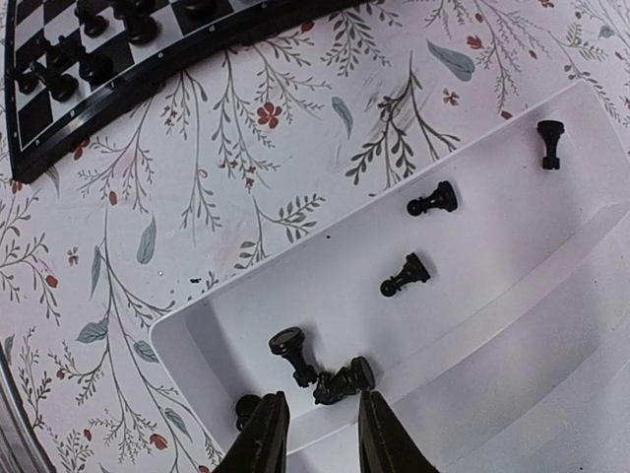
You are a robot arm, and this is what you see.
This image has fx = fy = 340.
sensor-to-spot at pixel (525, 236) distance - 0.16 m
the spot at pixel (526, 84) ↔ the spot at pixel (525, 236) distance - 0.10 m
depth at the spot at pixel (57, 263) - 0.16 m
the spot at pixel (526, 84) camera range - 0.17 m
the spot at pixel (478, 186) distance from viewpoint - 0.17 m
